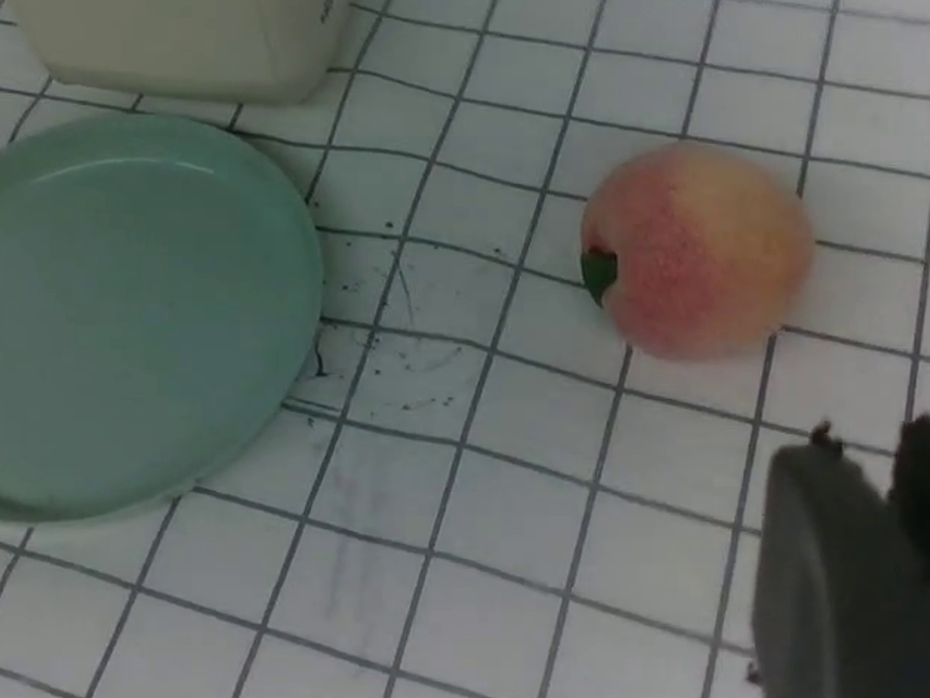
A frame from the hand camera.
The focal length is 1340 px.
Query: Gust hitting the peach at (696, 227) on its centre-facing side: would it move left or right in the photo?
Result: right
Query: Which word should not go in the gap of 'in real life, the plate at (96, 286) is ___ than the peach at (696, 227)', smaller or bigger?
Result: smaller
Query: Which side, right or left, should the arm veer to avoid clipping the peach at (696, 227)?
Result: left
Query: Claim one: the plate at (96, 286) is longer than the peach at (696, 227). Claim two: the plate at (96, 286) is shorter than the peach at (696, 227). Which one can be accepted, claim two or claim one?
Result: claim one
